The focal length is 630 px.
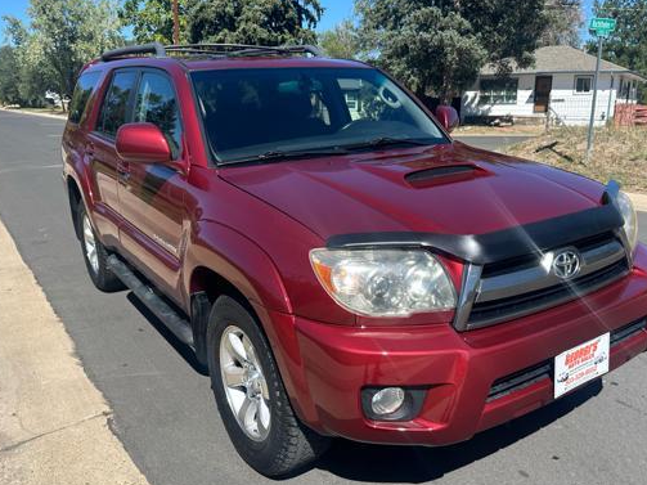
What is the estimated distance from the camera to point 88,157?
518 centimetres

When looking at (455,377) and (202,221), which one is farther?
(202,221)

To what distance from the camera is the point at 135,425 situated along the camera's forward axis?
3.41 m

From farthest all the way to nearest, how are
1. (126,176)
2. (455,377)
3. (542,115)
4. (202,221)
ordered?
1. (542,115)
2. (126,176)
3. (202,221)
4. (455,377)

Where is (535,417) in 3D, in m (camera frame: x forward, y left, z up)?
(3.28, -1.13, -0.93)

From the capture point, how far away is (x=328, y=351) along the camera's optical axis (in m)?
2.22

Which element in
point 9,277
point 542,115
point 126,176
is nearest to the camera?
point 126,176

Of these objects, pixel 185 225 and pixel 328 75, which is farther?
pixel 328 75

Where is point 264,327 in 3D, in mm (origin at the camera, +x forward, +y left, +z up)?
(2499, 235, -339)

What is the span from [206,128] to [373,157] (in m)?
0.89

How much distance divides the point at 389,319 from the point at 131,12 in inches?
1916

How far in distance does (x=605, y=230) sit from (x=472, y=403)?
1.04m

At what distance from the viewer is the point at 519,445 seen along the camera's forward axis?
3.06 metres

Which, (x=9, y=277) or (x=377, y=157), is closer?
(x=377, y=157)

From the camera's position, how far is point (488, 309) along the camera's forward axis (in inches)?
91.4

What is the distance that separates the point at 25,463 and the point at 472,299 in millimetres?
2331

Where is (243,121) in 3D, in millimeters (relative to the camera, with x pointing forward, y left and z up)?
(3429, 431, 655)

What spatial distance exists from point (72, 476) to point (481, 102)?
141ft

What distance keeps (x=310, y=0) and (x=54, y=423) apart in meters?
38.0

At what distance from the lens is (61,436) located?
3324 mm

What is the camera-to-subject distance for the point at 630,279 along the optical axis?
2.83 meters

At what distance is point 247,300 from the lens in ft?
8.57

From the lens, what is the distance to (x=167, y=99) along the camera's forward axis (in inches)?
146
